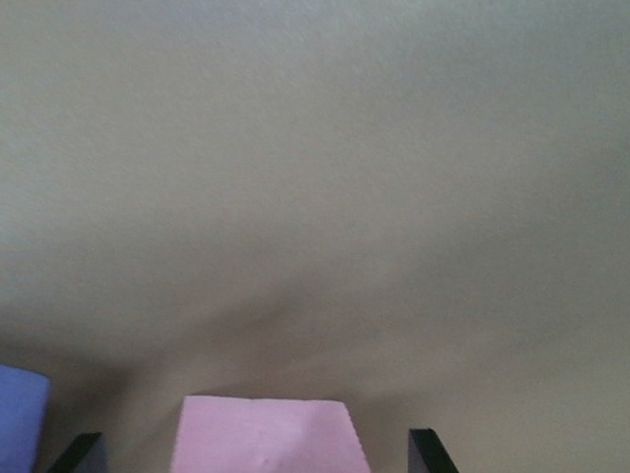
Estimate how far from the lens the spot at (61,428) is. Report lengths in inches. Approx. 7.6 in.
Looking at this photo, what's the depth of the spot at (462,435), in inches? Approx. 8.5 in.
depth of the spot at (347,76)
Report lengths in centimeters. Approx. 17.8 cm.
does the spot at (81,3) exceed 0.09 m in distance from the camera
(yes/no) Yes.
